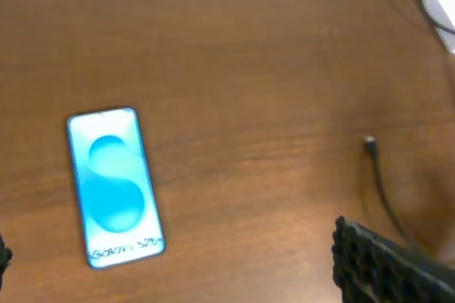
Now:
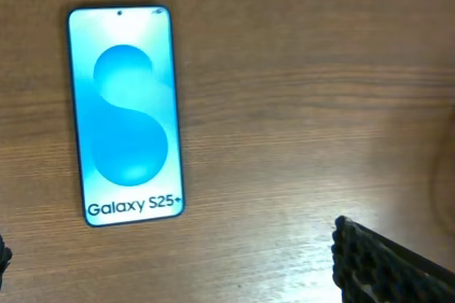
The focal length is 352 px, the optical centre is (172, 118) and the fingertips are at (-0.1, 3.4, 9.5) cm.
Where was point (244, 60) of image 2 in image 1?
[192, 135]
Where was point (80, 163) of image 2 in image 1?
[83, 219]
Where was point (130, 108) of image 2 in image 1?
[115, 176]
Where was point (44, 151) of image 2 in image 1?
[56, 216]
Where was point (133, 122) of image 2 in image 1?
[118, 185]
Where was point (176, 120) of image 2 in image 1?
[149, 181]
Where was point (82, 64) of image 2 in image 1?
[80, 151]
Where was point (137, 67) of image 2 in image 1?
[117, 148]
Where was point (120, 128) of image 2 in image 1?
[109, 191]
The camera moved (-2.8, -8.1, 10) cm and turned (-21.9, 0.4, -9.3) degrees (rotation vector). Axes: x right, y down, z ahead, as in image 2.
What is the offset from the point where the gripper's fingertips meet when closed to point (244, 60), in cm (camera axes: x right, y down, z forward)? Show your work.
In image 1: (192, 135)
Lens distortion: small
Without the rotation = (192, 135) rotated by (21.9, -0.4, 9.3) degrees = (199, 0)
Disparity in y = 0 - 60 = -60 px
Pixels from centre = 0 - 118 = -118 px
Depth = (focal length * move down - pixels from centre * move ahead) / disparity = (352 * (-8.1) - (-118) * 10) / (-60) = (-2851.2 - (-1180)) / (-60) = -1671.2 / (-60) = 27.9 cm
Right of the camera = (x - centre x) * depth / focal length = (244 - 172) * 27.9 / 352 = 5.7 cm
Down from the camera = (y - centre y) * depth / focal length = (60 - 118) * 27.9 / 352 = -4.6 cm
From the fingertips = (right, down, depth) - fingertips = (5.7, -4.6, 27.9) - (-0.1, 3.4, 9.5) = (5.8, -8.0, 18.4) cm
Would closing now pinch that exact spot? no
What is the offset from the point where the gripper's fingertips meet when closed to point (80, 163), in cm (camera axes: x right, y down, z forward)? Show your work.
In image 1: (83, 219)
Lens distortion: small
Without the rotation = (83, 219) rotated by (21.9, -0.4, 9.3) degrees = (79, 67)
Disparity in y = 67 - 163 = -96 px
Pixels from centre = 67 - 118 = -51 px
Depth = (focal length * move down - pixels from centre * move ahead) / disparity = (352 * (-8.1) - (-51) * 10) / (-96) = (-2851.2 - (-510)) / (-96) = -2341.2 / (-96) = 24.4 cm
Right of the camera = (x - centre x) * depth / focal length = (80 - 172) * 24.4 / 352 = -6.4 cm
Down from the camera = (y - centre y) * depth / focal length = (163 - 118) * 24.4 / 352 = 3.1 cm
From the fingertips = (right, down, depth) - fingertips = (-6.4, 3.1, 24.4) - (-0.1, 3.4, 9.5) = (-6.3, -0.3, 14.9) cm
Would closing now pinch that exact spot? no
